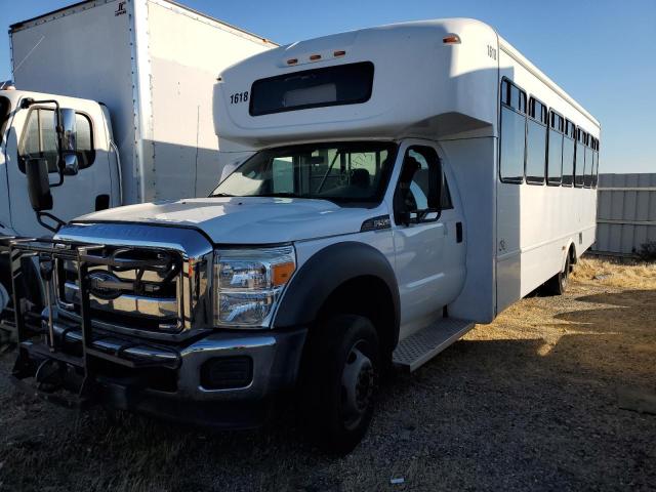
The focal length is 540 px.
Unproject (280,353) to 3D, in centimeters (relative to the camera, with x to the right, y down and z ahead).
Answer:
(-25, 57, 286)

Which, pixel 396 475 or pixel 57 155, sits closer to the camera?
pixel 396 475

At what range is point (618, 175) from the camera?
14.1 metres

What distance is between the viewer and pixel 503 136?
16.8 ft

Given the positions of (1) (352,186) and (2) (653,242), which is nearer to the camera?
(1) (352,186)

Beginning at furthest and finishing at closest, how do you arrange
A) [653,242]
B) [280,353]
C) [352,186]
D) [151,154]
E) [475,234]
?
[653,242] → [151,154] → [475,234] → [352,186] → [280,353]

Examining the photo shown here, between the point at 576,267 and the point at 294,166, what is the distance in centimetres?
876

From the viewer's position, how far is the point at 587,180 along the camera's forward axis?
9.56 m

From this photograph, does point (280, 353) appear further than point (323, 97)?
No

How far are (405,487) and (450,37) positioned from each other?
312cm

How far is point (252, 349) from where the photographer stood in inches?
110

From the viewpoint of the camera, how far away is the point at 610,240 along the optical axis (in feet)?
46.2

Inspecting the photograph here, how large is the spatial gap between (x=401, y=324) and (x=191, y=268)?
1.96 m

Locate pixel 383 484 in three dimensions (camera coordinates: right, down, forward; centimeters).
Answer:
(33, 140, 318)

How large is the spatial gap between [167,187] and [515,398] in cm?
445

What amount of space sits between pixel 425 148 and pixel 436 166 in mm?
193

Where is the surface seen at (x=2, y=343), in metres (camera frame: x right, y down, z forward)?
(-3.30, 0.99, 5.46)

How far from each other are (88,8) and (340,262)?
5318 mm

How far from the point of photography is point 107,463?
3350 millimetres

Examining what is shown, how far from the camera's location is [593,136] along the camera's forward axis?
995 cm

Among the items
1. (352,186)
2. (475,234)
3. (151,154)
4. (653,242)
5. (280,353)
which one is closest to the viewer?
(280,353)

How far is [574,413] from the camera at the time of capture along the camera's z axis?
4.13 m

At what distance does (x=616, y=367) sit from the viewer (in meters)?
5.16
